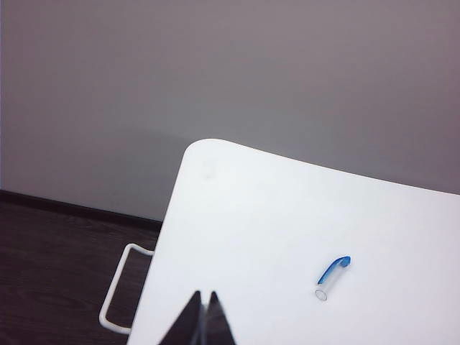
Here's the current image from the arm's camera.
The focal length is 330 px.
1. How far sideways must you move the gripper to be aligned with the cap (cm)?
Maybe 12.6 cm right.
